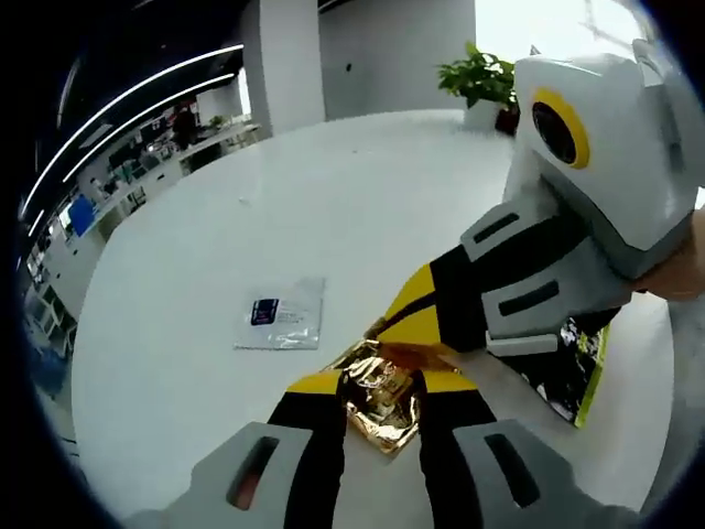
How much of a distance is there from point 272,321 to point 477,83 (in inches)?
35.56

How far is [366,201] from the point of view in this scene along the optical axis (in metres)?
0.270

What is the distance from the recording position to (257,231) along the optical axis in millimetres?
239

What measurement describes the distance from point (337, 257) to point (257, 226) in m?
0.125

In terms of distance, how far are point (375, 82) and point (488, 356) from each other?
302.1 cm

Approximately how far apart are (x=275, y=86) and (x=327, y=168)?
2.325m

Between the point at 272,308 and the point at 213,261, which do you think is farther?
the point at 213,261

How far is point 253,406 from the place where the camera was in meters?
0.109

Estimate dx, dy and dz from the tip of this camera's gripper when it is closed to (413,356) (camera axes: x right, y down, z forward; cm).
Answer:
(2.4, -0.1, 0.4)

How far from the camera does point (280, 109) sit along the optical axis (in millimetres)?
1852

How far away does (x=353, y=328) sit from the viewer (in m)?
0.148

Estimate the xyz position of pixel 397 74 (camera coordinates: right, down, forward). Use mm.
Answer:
(232, -2184, 1892)

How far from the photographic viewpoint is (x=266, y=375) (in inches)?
4.88

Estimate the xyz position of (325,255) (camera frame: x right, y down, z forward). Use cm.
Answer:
(-4.5, -1.4, 20.2)

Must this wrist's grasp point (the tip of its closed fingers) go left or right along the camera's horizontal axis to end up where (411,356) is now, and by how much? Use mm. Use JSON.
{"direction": "right", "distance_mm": 23}

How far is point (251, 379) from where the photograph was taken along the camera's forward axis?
121 mm

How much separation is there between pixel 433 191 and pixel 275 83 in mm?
2498

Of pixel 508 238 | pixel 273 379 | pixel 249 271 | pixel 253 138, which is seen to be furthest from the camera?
pixel 253 138

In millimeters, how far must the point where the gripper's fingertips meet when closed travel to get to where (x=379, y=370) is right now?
8

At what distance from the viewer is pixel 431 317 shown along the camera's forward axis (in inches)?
4.21

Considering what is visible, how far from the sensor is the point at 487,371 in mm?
119

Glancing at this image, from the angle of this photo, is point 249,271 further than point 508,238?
Yes

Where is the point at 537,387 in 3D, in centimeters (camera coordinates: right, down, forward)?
(9.8, 7.1, 10.4)

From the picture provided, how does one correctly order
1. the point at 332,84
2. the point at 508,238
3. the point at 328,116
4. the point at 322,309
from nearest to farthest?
the point at 508,238 < the point at 322,309 < the point at 332,84 < the point at 328,116

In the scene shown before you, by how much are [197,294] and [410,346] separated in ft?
0.647

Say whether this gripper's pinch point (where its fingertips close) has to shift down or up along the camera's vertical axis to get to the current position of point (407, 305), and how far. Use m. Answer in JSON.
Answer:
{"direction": "up", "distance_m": 0.032}

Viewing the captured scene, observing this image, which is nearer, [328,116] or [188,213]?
[188,213]
